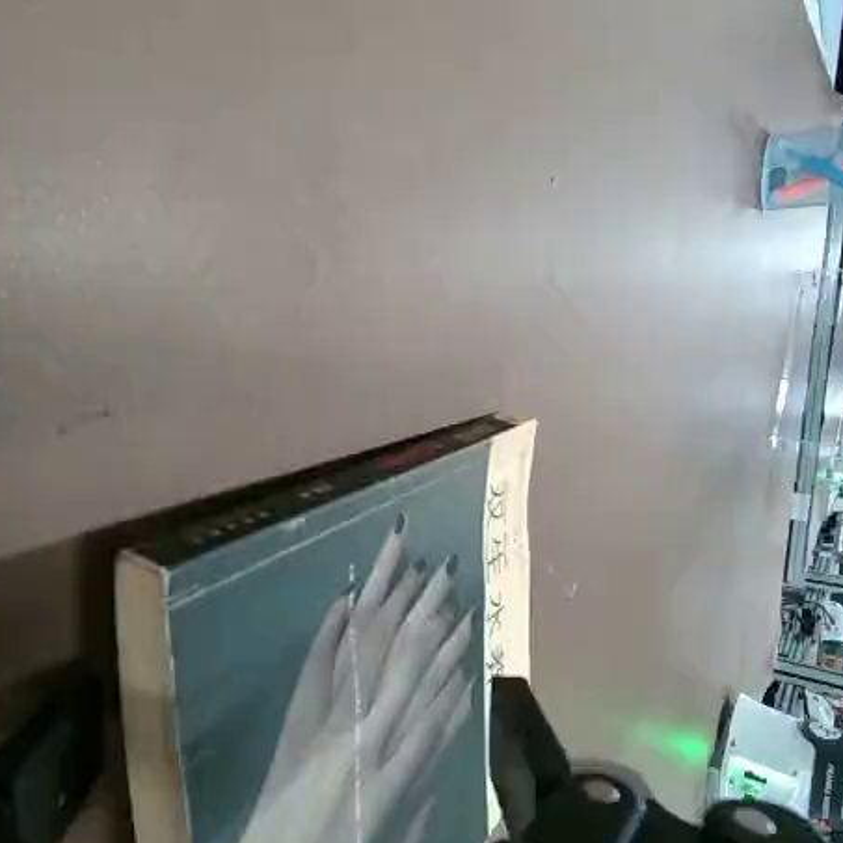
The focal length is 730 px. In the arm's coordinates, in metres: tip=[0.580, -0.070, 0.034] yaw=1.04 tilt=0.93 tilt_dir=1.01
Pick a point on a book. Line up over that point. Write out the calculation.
Book: pixel (321, 618)
Going straight down, the gripper lands at: (274, 681)
Error right in the image ≈ 0.018 m
Error up in the image ≈ 0.008 m
Image right, in the arm's axes = (cos(yaw), sin(yaw)) = (cos(1.04), sin(1.04)) = (0.506, 0.862)
Image up, in the arm's axes = (-sin(yaw), cos(yaw)) = (-0.862, 0.506)
Move = error right * image right + error up * image up = 0.018 * (0.506, 0.862) + 0.008 * (-0.862, 0.506) = (0.002, 0.020) m
New position = tip + move = (0.580, -0.070) + (0.002, 0.020) = (0.582, -0.050) m
Distance to move = sqrt(0.002^2 + 0.020^2) = 0.02010 m
Lined up already (within 0.02 m)? 0.02010 >= 0.02, so no
